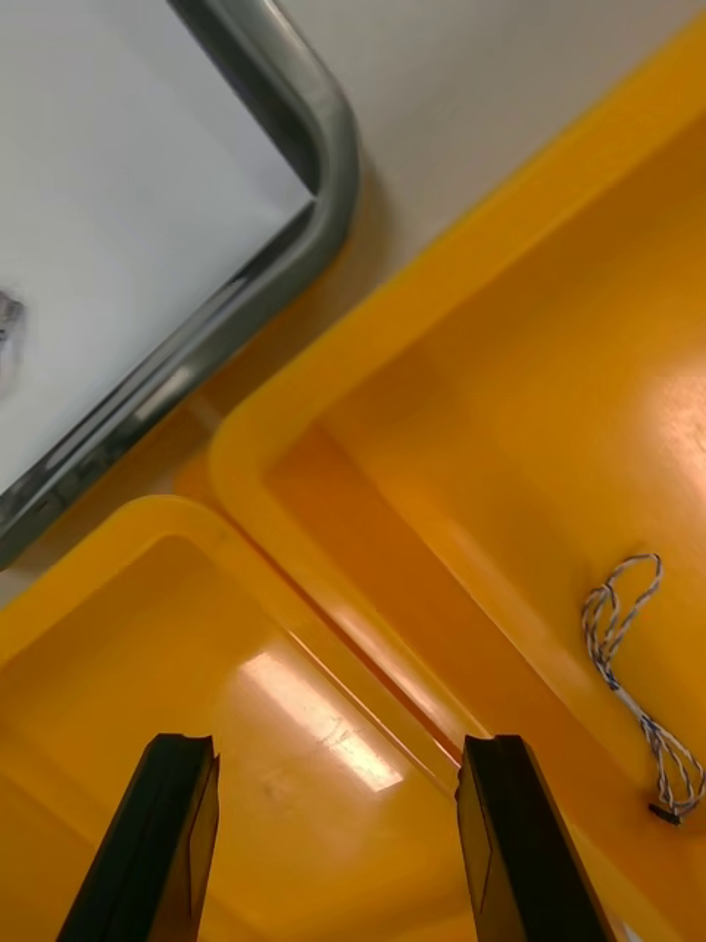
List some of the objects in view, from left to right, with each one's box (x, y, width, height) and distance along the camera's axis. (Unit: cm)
yellow plastic tray: [0, 497, 475, 445], 32.6 cm
gray tray: [0, 0, 359, 568], 16.6 cm
yellow plastic tray: [182, 15, 524, 926], 23.8 cm
twisted wire cable: [581, 553, 125, 271], 28.4 cm

